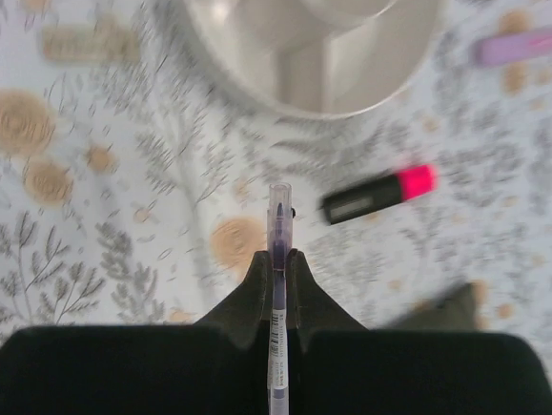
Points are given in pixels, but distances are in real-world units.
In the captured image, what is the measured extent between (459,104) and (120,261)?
1.138 ft

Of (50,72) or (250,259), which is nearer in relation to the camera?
(50,72)

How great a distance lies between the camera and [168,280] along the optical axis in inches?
12.21

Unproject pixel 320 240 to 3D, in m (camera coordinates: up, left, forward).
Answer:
(-0.031, -0.042, 0.347)

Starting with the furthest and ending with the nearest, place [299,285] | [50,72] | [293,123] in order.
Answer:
[293,123], [50,72], [299,285]

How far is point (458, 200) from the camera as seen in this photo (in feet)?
1.28

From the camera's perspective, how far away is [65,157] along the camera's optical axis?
27.2 centimetres

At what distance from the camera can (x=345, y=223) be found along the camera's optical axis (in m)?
0.35

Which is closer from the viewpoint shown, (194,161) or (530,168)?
(194,161)

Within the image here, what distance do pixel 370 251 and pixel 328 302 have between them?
28.7 centimetres

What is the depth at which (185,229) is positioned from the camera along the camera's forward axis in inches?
12.10

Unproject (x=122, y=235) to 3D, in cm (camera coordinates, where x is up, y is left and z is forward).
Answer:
(-2.2, 11.9, 29.3)

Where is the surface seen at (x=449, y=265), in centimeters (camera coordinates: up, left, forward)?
(-6.3, -18.9, 40.1)

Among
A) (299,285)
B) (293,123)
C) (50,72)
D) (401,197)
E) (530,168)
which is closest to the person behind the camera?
(299,285)

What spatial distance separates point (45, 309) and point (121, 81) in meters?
0.18

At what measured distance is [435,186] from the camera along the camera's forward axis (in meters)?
0.38

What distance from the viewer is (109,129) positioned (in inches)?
10.95

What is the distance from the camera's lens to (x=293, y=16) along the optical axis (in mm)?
243

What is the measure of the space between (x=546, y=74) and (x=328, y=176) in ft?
0.92

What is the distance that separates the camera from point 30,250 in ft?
0.90

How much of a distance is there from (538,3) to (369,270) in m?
0.33

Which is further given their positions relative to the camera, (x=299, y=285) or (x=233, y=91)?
(x=233, y=91)

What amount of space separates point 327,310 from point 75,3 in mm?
281
